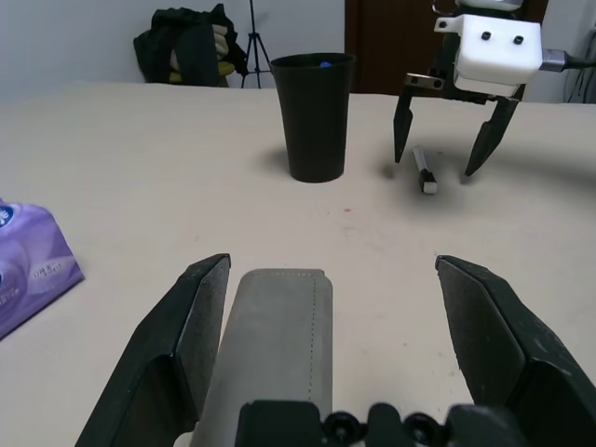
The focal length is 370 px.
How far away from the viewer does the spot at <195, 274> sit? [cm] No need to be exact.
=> 10cm
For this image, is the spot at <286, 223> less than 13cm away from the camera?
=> nope
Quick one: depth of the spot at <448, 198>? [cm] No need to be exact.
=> 33cm
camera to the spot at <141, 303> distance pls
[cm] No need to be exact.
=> 24cm
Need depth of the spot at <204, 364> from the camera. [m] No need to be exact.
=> 0.09m
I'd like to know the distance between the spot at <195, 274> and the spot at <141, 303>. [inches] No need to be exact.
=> 7in
